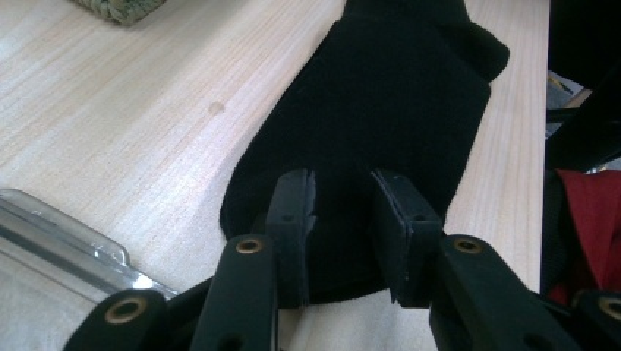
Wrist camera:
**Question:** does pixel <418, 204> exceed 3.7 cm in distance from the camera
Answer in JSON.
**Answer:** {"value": true}

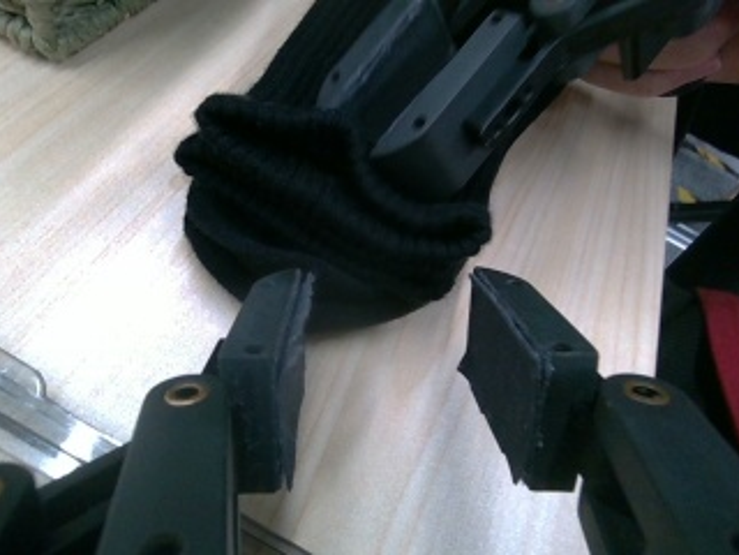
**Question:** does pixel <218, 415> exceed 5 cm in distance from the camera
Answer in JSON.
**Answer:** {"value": true}

